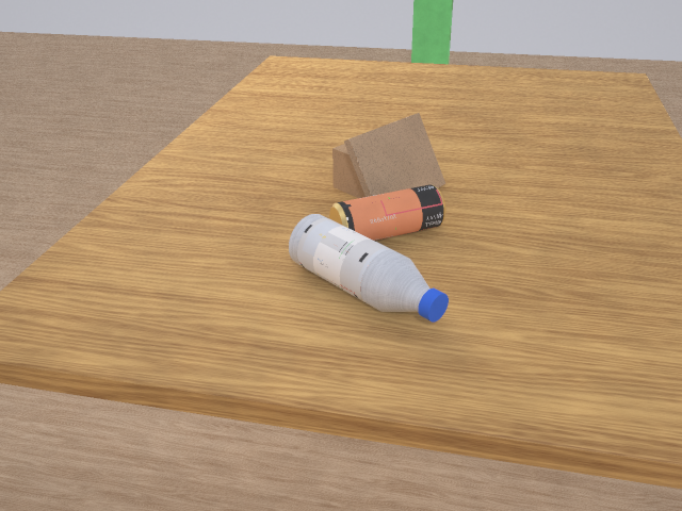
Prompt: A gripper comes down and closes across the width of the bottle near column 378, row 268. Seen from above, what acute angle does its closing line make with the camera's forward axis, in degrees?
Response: 46

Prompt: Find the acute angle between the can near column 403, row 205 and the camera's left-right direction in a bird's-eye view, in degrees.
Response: 22

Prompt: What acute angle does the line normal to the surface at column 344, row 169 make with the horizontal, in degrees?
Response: 0

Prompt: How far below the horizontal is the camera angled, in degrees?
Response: 31

